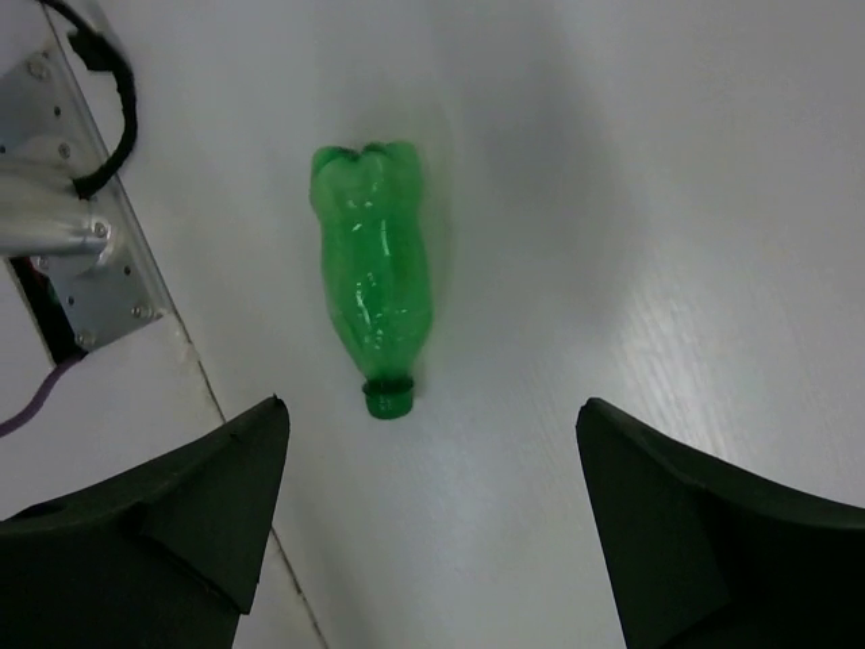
How much does the green bottle measure along its longest side?
Answer: About 156 mm
Please work out how wide the green bottle is.
Answer: About 59 mm
